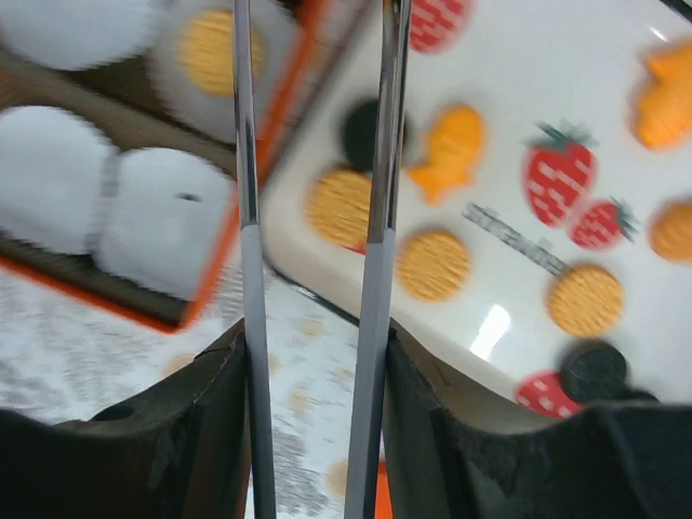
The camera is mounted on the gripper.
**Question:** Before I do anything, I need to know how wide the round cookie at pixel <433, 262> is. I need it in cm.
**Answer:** 4.7 centimetres

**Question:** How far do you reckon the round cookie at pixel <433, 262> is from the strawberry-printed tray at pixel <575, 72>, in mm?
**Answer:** 147 millimetres

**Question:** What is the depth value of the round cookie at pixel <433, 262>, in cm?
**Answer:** 30.5 centimetres

